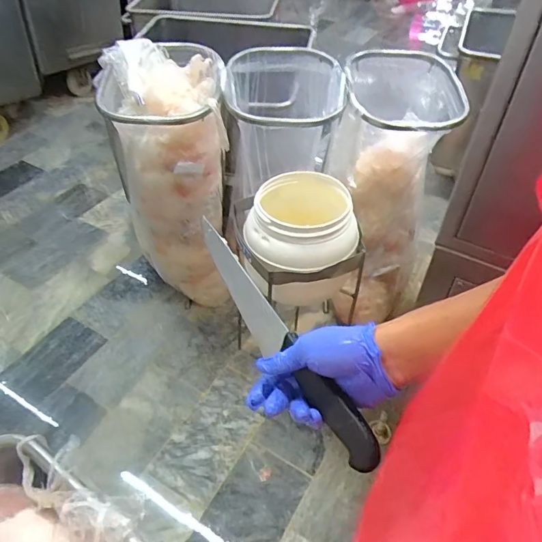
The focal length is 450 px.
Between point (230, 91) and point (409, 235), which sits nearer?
point (230, 91)

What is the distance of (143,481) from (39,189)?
5.778 ft

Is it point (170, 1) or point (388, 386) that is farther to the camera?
point (170, 1)

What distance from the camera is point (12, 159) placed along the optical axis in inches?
96.63

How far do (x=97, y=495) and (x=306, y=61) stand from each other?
1128mm

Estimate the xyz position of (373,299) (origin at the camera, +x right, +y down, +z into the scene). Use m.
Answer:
(0.347, 0.096, 1.535)

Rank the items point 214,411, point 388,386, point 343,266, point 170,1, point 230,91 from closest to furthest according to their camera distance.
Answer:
point 388,386 → point 343,266 → point 230,91 → point 214,411 → point 170,1

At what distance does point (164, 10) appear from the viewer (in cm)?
185.3

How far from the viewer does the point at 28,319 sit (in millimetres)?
2069

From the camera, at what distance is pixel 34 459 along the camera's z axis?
0.614m

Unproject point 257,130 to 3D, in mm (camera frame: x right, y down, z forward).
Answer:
(-35, -367, 1179)

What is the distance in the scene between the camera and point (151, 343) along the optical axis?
1577mm

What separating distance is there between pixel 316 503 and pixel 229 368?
0.496 m

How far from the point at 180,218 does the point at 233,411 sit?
0.616m

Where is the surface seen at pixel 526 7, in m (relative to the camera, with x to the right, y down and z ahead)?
(0.305, -0.315, 0.539)

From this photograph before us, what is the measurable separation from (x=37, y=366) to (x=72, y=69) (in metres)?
1.833

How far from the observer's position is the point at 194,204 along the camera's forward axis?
1327 millimetres

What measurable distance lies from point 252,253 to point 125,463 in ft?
2.452

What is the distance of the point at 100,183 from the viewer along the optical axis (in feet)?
7.759

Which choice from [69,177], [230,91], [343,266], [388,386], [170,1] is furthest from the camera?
[69,177]

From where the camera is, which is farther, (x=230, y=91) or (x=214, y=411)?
(x=214, y=411)

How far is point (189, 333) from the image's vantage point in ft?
5.265

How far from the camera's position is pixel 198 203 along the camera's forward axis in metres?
1.336
